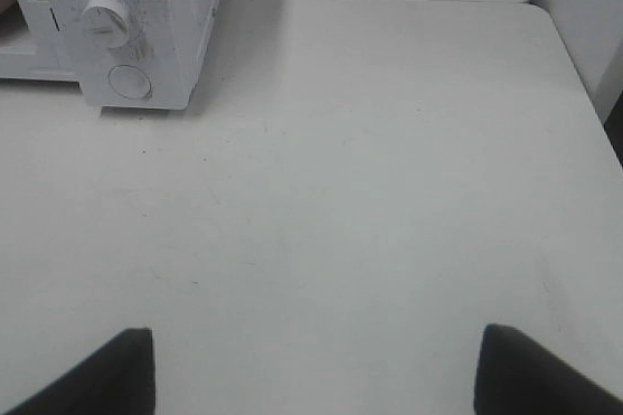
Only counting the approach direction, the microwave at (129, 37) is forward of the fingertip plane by 36.8 centimetres.
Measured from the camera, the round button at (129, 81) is 49.5 centimetres away.
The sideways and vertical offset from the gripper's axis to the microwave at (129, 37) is 14.0 centimetres to the left and 5.0 centimetres up.
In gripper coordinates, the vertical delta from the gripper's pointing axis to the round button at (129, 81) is 1.2 centimetres up.
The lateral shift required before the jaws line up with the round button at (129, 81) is 15.7 centimetres to the left.
